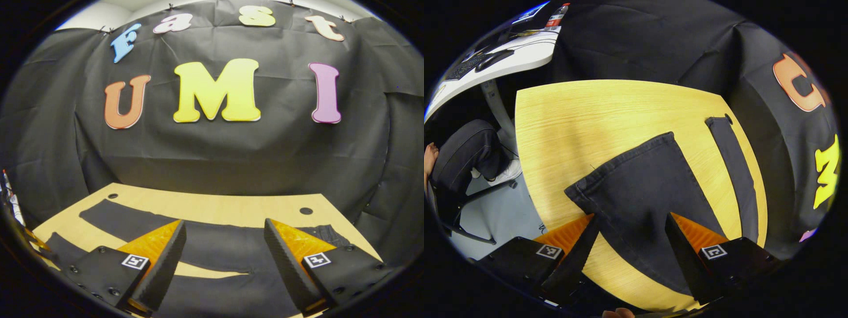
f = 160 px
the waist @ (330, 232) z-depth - 332 mm
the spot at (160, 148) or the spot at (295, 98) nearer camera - the spot at (295, 98)
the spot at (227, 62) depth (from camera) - 547 mm
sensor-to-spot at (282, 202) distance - 593 mm
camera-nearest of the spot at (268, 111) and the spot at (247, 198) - the spot at (268, 111)
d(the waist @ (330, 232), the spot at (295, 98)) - 578 mm
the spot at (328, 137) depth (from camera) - 553 mm
